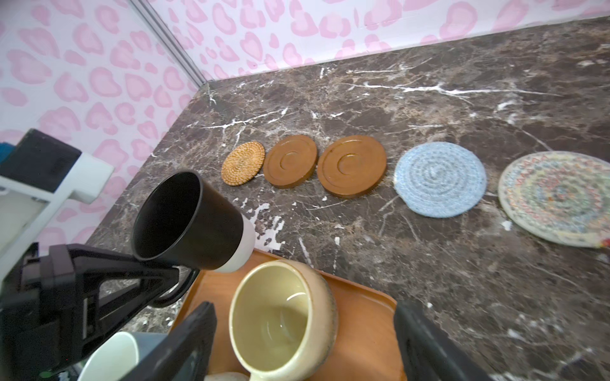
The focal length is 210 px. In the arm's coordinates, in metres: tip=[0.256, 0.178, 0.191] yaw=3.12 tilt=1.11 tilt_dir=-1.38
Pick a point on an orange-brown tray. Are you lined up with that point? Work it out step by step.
Orange-brown tray: at (365, 355)
Going straight down, the gripper lands at: (364, 331)
Error right in the image ≈ -0.003 m
Error up in the image ≈ -0.020 m
Image right, in the arm's axes = (cos(yaw), sin(yaw)) = (cos(3.12), sin(3.12)) = (-1.000, 0.022)
Image up, in the arm's axes = (-sin(yaw), cos(yaw)) = (-0.022, -1.000)
Move = error right * image right + error up * image up = -0.003 * (-1.000, 0.022) + (-0.020) * (-0.022, -1.000) = (0.003, 0.020) m
New position = tip + move = (0.256, 0.178) + (0.003, 0.020) = (0.259, 0.198) m
Distance to move = sqrt(0.003^2 + 0.020^2) = 0.02022 m
Lined up (within 0.02 m)? 0.02022 >= 0.02, so no
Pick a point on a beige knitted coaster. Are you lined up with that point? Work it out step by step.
Beige knitted coaster: at (242, 164)
Going straight down, the gripper lands at: (364, 331)
Error right in the image ≈ -0.205 m
Error up in the image ≈ 0.283 m
Image right, in the arm's axes = (cos(yaw), sin(yaw)) = (cos(3.12), sin(3.12)) = (-1.000, 0.022)
Image up, in the arm's axes = (-sin(yaw), cos(yaw)) = (-0.022, -1.000)
Move = error right * image right + error up * image up = -0.205 * (-1.000, 0.022) + 0.283 * (-0.022, -1.000) = (0.199, -0.288) m
New position = tip + move = (0.256, 0.178) + (0.199, -0.288) = (0.455, -0.110) m
Distance to move = sqrt(0.199^2 + (-0.288)^2) = 0.350 m
Lined up (within 0.02 m)? 0.350 >= 0.02, so no
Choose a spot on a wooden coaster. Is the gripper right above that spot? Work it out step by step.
Wooden coaster: at (352, 163)
Going straight down, the gripper lands at: (364, 331)
Error right in the image ≈ 0.017 m (measured in the arm's xy plane; from this camera angle, the point appears left of the landing spot)
Error up in the image ≈ 0.214 m
Image right, in the arm's axes = (cos(yaw), sin(yaw)) = (cos(3.12), sin(3.12)) = (-1.000, 0.022)
Image up, in the arm's axes = (-sin(yaw), cos(yaw)) = (-0.022, -1.000)
Move = error right * image right + error up * image up = 0.017 * (-1.000, 0.022) + 0.214 * (-0.022, -1.000) = (-0.022, -0.214) m
New position = tip + move = (0.256, 0.178) + (-0.022, -0.214) = (0.234, -0.036) m
Distance to move = sqrt((-0.022)^2 + (-0.214)^2) = 0.215 m
Lined up (within 0.02 m)? 0.215 >= 0.02, so no
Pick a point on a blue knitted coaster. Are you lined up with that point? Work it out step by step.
Blue knitted coaster: at (439, 173)
Going straight down, the gripper lands at: (364, 331)
Error right in the image ≈ 0.125 m
Error up in the image ≈ 0.163 m
Image right, in the arm's axes = (cos(yaw), sin(yaw)) = (cos(3.12), sin(3.12)) = (-1.000, 0.022)
Image up, in the arm's axes = (-sin(yaw), cos(yaw)) = (-0.022, -1.000)
Move = error right * image right + error up * image up = 0.125 * (-1.000, 0.022) + 0.163 * (-0.022, -1.000) = (-0.129, -0.160) m
New position = tip + move = (0.256, 0.178) + (-0.129, -0.160) = (0.127, 0.018) m
Distance to move = sqrt((-0.129)^2 + (-0.160)^2) = 0.206 m
Lined up (within 0.02 m)? 0.206 >= 0.02, so no
